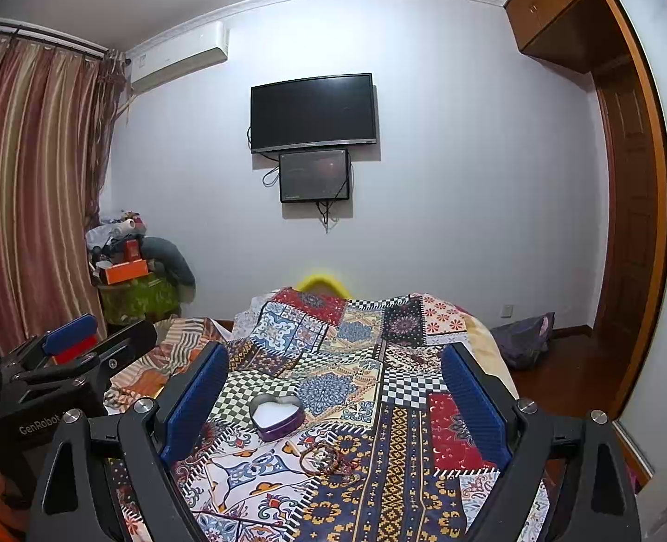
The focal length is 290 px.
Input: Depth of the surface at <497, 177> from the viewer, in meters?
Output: Roughly 1.47 meters.
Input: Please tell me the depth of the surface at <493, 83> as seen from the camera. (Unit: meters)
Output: The surface at <493, 83> sits about 1.32 meters away.
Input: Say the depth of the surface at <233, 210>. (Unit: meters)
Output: Its depth is about 1.72 meters.
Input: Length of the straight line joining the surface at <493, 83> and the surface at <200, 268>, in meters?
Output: Straight line: 2.33 meters.
